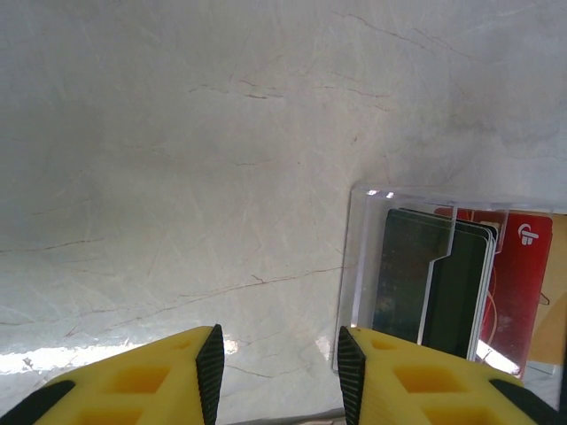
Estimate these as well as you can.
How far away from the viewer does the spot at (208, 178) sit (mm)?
Approximately 135 millimetres.
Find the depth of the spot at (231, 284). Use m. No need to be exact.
0.15 metres from the camera.
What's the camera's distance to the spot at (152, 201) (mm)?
Estimated at 125 millimetres.
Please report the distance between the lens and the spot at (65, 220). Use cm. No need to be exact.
Its depth is about 11 centimetres.
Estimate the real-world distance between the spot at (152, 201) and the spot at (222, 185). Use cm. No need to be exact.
3 centimetres
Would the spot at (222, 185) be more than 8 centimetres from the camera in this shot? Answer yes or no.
yes
